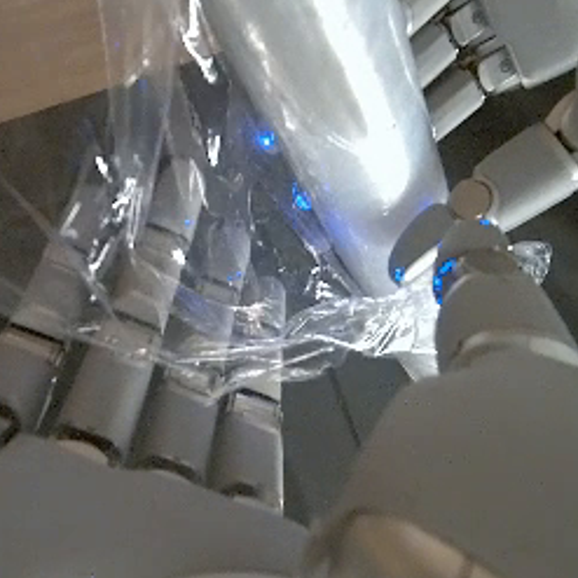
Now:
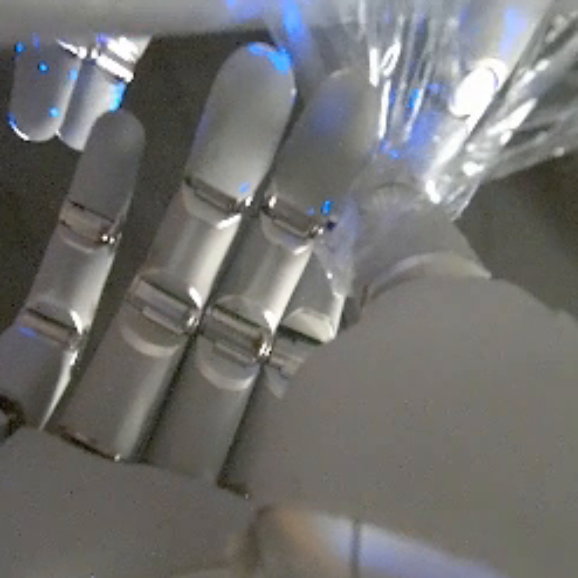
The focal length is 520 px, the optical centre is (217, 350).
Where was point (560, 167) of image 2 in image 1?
[558, 304]
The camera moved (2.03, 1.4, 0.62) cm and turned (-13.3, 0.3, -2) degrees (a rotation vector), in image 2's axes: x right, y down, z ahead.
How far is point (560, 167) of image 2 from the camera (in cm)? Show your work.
Same point in image 1: (558, 304)
Lens distortion: small, but non-square pixels can throw off triangulation
Depth by eye ≈ 60.6 cm
